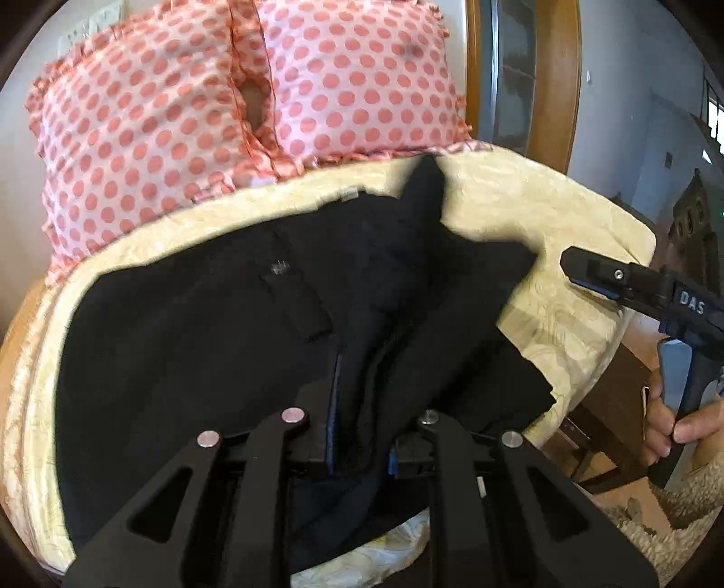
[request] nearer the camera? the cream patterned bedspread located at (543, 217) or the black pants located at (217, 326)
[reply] The black pants.
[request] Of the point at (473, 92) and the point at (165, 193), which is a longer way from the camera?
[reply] The point at (473, 92).
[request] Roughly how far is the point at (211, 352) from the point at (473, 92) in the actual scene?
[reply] 94.3 cm.
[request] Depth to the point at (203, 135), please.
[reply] 33.9 cm.
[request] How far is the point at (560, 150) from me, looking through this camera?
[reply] 119.5 cm.
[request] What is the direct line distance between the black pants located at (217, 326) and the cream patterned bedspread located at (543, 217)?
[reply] 36.6 cm.
